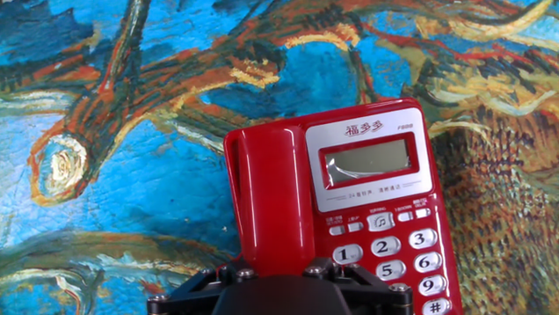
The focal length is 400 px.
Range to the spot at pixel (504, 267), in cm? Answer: The spot at pixel (504, 267) sits about 34.2 cm away.
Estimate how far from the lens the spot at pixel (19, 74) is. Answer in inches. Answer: 15.1 in or so.
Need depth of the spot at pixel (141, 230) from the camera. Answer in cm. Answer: Roughly 35.4 cm.
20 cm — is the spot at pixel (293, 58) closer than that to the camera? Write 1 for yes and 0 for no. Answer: 0
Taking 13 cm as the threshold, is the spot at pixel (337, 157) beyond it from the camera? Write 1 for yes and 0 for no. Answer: 1
